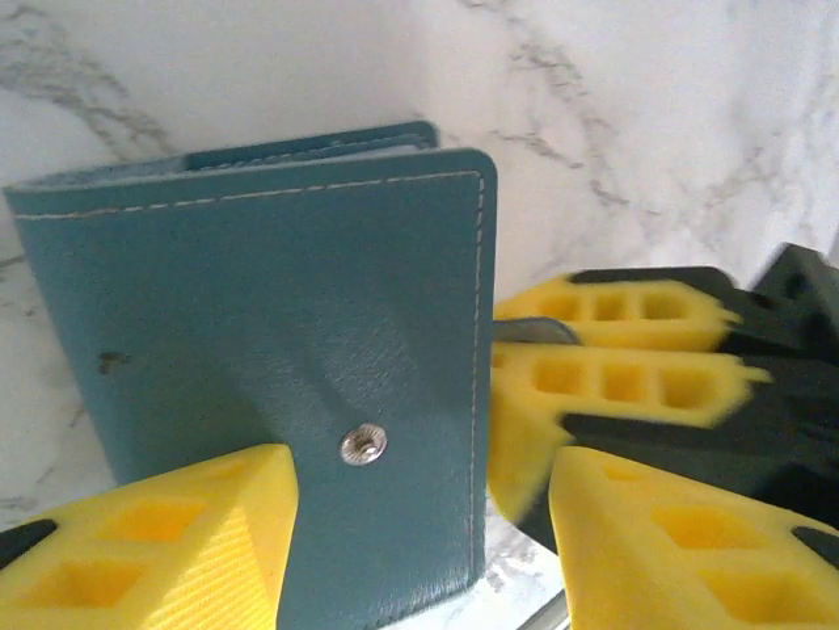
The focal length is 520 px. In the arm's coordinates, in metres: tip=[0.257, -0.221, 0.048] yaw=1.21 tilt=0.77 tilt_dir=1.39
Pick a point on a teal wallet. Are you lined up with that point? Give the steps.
Teal wallet: at (290, 292)
Where the gripper would land, going straight down: (400, 456)
Error right in the image ≈ -0.017 m
Error up in the image ≈ 0.036 m
Image right, in the arm's axes = (cos(yaw), sin(yaw)) = (cos(1.21), sin(1.21)) = (0.353, 0.936)
Image up, in the arm's axes = (-sin(yaw), cos(yaw)) = (-0.936, 0.353)
Move = error right × image right + error up × image up = -0.017 × (0.353, 0.936) + 0.036 × (-0.936, 0.353) = (-0.040, -0.003) m
New position = tip + move = (0.257, -0.221) + (-0.040, -0.003) = (0.217, -0.224) m
Distance to move = √((-0.040)² + (-0.003)²) = 0.040 m
Lined up (within 0.02 m)? 0.040 ≥ 0.02, so no
